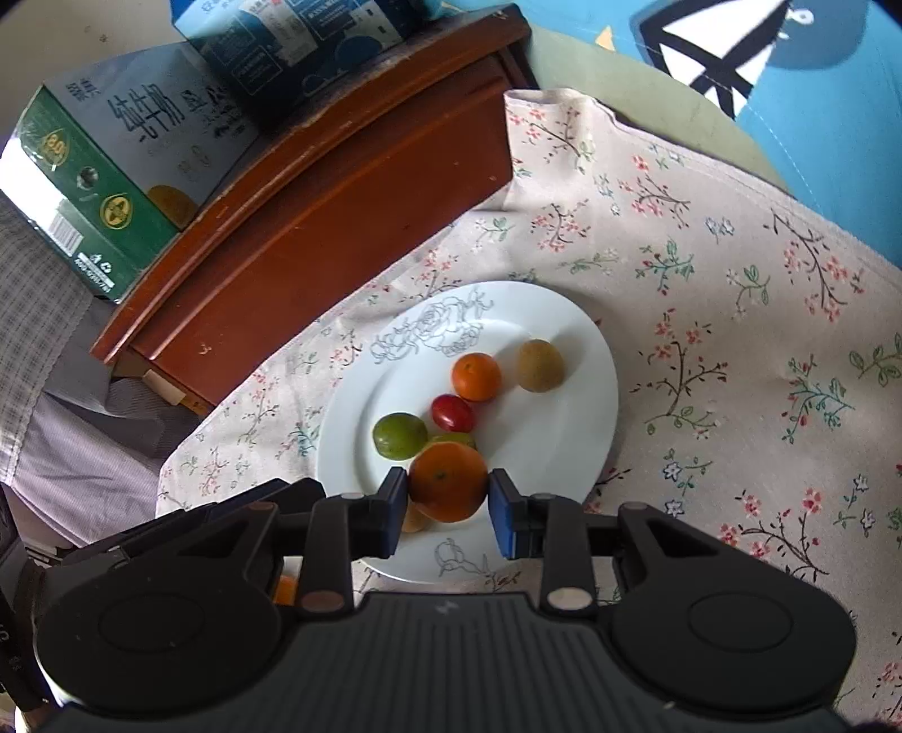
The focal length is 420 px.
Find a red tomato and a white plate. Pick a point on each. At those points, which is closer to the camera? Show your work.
Red tomato: at (452, 413), depth ~ 23.9 cm
White plate: at (552, 438), depth ~ 21.6 cm
Comparison: 21.6 < 23.9
Closer to the camera: white plate
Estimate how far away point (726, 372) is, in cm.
18.6
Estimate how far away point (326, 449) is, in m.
0.28
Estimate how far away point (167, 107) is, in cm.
28.5
